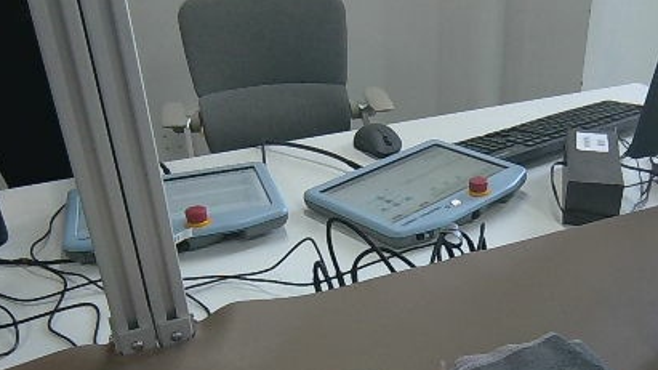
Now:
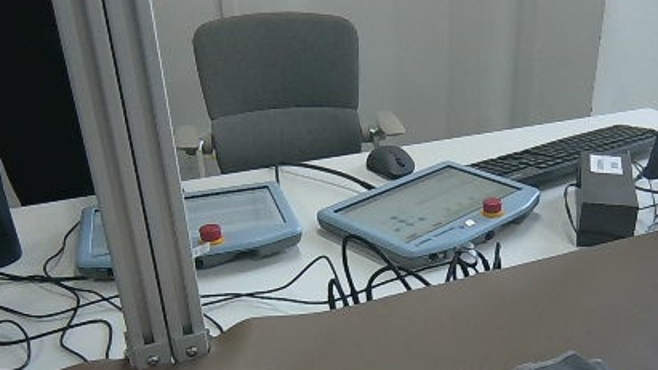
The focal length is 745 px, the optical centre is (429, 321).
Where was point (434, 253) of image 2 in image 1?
[420, 234]
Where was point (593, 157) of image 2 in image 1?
[579, 135]
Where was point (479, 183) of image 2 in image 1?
[466, 161]
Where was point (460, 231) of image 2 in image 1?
[446, 211]
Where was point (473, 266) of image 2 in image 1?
[457, 247]
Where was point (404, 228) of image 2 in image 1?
[390, 208]
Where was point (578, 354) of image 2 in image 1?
[559, 335]
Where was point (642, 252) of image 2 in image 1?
[626, 231]
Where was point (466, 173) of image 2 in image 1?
[453, 152]
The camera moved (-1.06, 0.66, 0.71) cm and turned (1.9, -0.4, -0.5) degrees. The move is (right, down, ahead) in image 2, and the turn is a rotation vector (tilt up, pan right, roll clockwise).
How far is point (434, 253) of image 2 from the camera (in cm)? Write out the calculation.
Match in image 1: (420, 234)
Lens distortion: small
Without the rotation = (420, 234) rotated by (-1.9, 0.4, 0.5) degrees = (426, 259)
Parallax in x = 426 − 434 = -8 px, too small to triangulate
Depth ≈ 102.4 cm
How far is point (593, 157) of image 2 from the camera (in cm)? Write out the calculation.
Match in image 1: (579, 135)
Lens distortion: small
Without the rotation = (579, 135) rotated by (-1.9, 0.4, 0.5) degrees = (585, 162)
Parallax in x = 585 − 593 = -8 px, too small to triangulate
Depth ≈ 123.8 cm
